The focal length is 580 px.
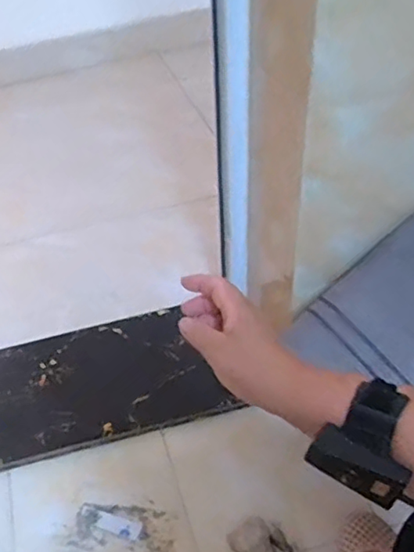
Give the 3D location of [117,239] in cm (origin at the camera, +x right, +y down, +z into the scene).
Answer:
(-23.9, -8.8, 152.2)

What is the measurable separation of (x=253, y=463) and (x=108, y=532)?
280 mm

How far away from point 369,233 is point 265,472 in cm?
42.9

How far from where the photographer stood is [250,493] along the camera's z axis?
3.146ft

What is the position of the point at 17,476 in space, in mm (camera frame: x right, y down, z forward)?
(-350, 371, 996)

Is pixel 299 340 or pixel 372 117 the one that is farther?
pixel 299 340

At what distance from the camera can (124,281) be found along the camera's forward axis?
1420 millimetres

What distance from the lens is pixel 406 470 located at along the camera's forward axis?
0.415m

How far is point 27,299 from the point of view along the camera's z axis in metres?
1.385

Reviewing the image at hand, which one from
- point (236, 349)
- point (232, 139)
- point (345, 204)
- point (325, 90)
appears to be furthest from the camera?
point (232, 139)

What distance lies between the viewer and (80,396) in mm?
1145

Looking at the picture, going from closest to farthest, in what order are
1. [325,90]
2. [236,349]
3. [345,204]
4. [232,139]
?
[236,349], [325,90], [345,204], [232,139]

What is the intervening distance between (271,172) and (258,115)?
0.296 ft

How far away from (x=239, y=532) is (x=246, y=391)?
480 mm

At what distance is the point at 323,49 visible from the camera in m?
0.745

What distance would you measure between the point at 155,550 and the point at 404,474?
628 mm

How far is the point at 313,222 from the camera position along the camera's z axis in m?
0.911

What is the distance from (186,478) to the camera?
100.5 centimetres

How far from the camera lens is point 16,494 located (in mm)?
968

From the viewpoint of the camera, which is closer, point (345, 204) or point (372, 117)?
point (372, 117)

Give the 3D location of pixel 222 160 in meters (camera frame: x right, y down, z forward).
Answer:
(0.023, -0.207, 1.110)

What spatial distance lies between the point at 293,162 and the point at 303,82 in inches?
4.63

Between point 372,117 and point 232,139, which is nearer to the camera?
point 372,117
